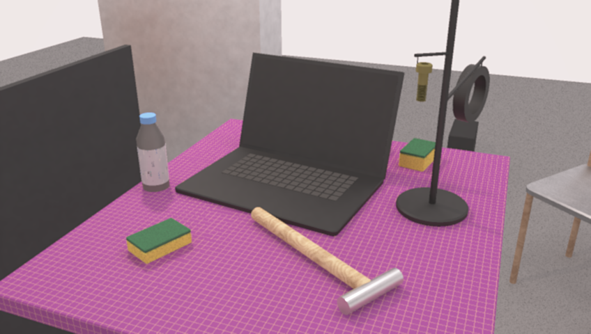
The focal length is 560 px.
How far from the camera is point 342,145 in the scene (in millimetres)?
1181

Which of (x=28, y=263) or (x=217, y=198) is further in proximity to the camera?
(x=217, y=198)

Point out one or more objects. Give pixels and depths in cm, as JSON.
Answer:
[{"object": "laptop", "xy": [306, 142], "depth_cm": 121.8}, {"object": "sponge", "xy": [417, 154], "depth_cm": 118.9}, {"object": "hammer", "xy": [333, 266], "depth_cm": 85.0}, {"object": "bottle", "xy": [152, 154], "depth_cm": 108.3}]

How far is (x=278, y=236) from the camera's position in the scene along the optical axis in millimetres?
951

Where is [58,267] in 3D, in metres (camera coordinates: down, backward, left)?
(0.160, -0.885, 0.377)

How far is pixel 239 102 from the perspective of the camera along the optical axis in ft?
8.695

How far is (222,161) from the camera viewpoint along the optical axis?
1224mm

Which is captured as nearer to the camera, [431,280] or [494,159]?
[431,280]

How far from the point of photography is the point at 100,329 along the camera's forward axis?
764 mm

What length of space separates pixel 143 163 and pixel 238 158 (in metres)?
0.225

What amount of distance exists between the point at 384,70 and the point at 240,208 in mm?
405

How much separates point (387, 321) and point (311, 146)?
20.59 inches

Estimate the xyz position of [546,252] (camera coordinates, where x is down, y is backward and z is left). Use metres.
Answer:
(0.400, -2.590, -1.168)

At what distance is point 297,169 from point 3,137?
63.1 cm

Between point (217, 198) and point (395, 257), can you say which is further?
point (217, 198)

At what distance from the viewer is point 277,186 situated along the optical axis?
1111 millimetres

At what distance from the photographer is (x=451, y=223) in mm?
992

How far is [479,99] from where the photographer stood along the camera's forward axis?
110.3 cm
